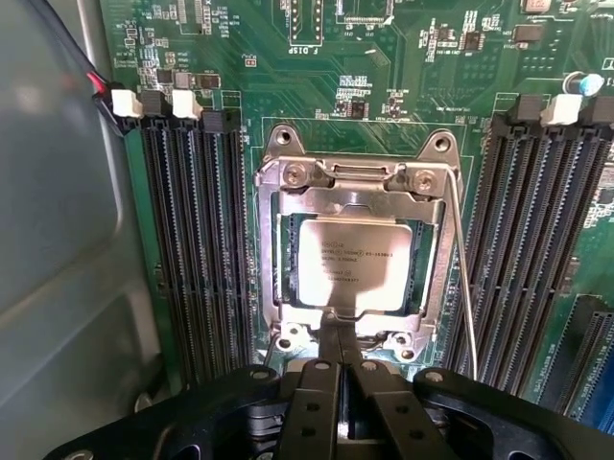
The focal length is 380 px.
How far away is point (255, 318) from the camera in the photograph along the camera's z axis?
0.173 metres

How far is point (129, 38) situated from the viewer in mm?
130

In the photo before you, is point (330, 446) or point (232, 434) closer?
point (330, 446)

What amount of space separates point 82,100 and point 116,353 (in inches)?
3.99

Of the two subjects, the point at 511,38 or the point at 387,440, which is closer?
the point at 387,440

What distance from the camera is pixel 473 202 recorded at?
137 mm

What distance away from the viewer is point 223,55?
12.9 cm

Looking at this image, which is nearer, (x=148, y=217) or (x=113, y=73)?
(x=113, y=73)

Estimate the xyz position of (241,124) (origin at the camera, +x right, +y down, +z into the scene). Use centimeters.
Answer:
(-2.4, -4.0, 13.8)

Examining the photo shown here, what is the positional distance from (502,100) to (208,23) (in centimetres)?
10.1

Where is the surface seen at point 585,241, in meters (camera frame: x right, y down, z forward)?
(0.106, 0.003, 0.141)

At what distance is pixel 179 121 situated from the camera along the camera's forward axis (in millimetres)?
126

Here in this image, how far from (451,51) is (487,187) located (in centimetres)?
4.8

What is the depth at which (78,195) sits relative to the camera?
0.127 m

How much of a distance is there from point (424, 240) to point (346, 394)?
64mm

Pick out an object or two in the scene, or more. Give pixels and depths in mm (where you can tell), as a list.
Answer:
- cpu (352, 261): 147 mm
- metal-framed socket (277, 239): 151 mm
- green motherboard (403, 78): 125 mm
- thin wire lever (463, 269)

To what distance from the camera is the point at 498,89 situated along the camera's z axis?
12.3 centimetres

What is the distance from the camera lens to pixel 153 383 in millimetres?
188
